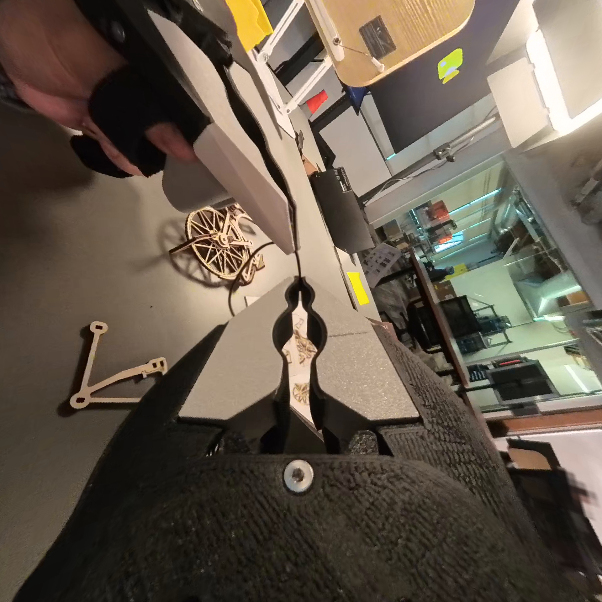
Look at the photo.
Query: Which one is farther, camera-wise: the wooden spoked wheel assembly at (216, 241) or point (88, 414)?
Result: the wooden spoked wheel assembly at (216, 241)
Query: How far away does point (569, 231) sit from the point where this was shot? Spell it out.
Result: twelve feet
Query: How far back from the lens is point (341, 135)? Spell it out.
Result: twelve feet
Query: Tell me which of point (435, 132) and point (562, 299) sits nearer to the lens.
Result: point (435, 132)
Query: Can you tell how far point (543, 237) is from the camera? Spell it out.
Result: fifteen feet
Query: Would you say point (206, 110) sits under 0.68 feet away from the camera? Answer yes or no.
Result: yes
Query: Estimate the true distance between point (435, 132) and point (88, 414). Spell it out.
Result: eighteen feet
